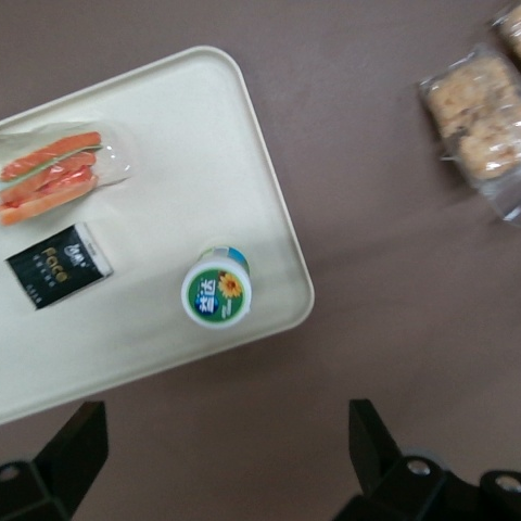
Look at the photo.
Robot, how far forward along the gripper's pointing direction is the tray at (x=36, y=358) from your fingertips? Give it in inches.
Close to 10.0 inches.

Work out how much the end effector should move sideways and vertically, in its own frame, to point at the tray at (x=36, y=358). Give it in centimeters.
Shift 21.4 centimeters to the left and 7.8 centimeters down.

